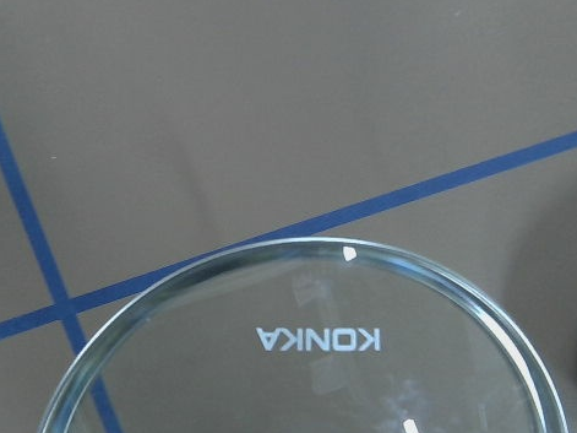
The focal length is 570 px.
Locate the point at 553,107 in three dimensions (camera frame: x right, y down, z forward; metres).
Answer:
(0.170, -0.070, 0.366)

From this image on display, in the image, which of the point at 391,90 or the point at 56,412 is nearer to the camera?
the point at 56,412

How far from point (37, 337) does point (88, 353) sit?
17.0cm

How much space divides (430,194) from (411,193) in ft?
0.042

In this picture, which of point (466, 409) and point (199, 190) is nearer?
point (466, 409)

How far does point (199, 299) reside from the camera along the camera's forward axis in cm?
23.0

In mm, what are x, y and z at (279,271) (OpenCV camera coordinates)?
(-3, 23, 231)

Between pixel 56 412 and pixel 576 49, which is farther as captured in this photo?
pixel 576 49

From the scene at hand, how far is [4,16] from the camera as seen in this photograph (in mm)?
337

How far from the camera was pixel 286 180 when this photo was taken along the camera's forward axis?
35.7 cm

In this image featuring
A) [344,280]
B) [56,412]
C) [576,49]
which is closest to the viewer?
[56,412]

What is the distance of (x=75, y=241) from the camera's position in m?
0.350

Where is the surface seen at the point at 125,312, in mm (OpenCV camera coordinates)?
(-61, 36, 211)

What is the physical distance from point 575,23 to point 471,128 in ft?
0.306

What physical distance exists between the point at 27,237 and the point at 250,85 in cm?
16.5

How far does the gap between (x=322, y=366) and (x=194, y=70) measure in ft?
0.663

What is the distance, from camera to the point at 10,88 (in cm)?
34.1

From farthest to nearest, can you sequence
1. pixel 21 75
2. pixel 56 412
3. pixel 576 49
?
1. pixel 576 49
2. pixel 21 75
3. pixel 56 412

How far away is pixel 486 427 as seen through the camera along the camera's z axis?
22.8 cm

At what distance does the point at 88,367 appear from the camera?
20.7 cm

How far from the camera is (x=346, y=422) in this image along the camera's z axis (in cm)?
23.0

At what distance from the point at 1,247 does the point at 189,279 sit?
0.188m

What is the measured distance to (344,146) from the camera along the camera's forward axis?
14.09 inches
